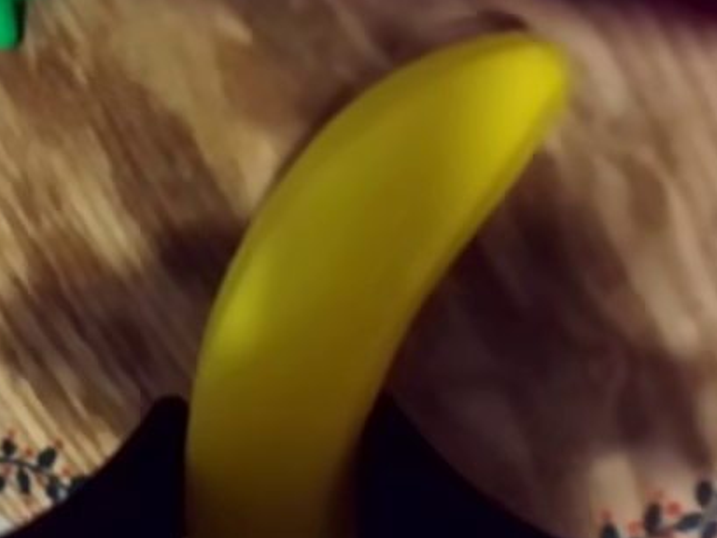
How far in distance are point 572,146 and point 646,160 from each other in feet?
0.052

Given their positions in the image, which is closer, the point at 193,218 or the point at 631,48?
the point at 631,48

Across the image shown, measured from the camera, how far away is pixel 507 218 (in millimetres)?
135

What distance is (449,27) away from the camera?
0.410 ft

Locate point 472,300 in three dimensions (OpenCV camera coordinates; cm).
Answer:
(2.4, 0.6, 14.0)

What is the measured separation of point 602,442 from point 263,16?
0.379 feet

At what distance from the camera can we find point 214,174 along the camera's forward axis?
139 mm

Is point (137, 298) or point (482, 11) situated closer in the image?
point (482, 11)

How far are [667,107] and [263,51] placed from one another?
0.081 meters

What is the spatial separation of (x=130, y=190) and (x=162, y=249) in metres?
0.015

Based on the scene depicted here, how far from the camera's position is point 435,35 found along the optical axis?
0.412ft

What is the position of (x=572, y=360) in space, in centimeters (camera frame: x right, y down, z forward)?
(4.6, 1.9, 14.0)

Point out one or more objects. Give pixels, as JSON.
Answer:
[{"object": "gripped banana", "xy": [376, 254]}]

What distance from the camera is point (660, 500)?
0.141 meters

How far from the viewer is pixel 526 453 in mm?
146

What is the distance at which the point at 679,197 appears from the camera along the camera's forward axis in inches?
5.01

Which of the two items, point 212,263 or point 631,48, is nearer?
point 631,48

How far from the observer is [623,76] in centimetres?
12.3
